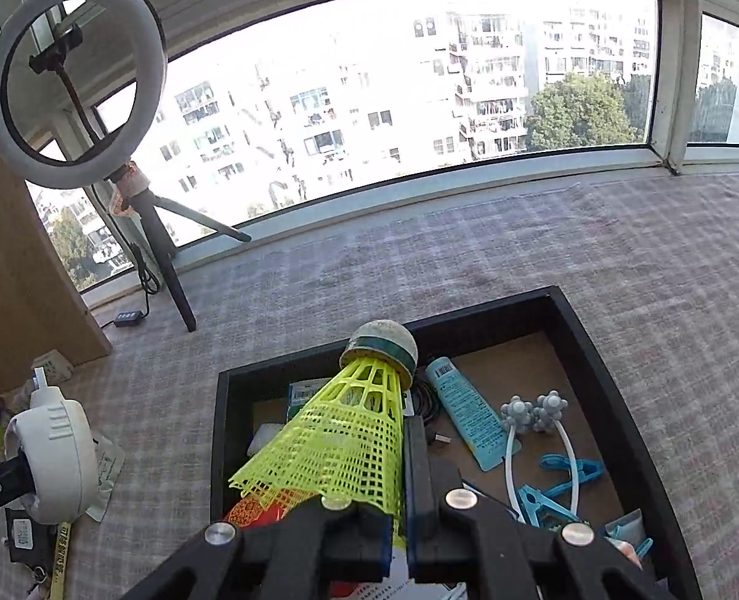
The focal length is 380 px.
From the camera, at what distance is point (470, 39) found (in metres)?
0.396

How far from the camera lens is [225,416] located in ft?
0.969

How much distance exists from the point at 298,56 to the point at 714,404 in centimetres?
58.8

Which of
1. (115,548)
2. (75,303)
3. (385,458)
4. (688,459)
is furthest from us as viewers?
(75,303)

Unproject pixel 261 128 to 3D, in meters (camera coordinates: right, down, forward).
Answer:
(-0.149, -0.232, 0.463)

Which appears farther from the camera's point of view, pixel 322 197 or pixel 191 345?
pixel 322 197

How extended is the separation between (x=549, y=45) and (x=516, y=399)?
0.474 meters

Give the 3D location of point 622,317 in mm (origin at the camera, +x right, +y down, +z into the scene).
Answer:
(251, 14, 318)

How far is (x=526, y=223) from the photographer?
0.444 m

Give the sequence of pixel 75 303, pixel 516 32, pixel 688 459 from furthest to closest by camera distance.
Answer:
pixel 75 303 > pixel 516 32 > pixel 688 459

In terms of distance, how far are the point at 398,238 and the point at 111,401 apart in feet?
1.439

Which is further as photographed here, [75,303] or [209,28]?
[75,303]

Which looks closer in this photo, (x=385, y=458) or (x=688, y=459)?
(x=385, y=458)

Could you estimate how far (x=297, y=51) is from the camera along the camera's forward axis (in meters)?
0.392

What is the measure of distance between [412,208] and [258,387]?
12.57 inches

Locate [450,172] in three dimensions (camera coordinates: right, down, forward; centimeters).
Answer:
(11.7, -19.1, 53.0)

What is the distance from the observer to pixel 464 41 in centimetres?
39.8

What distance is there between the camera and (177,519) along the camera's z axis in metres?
0.281

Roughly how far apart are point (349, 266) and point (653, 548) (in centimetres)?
42.1

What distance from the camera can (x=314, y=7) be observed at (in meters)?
0.351

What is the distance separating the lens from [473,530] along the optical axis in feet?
0.206

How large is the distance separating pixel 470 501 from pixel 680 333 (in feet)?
1.180

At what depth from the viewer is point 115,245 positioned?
537 mm
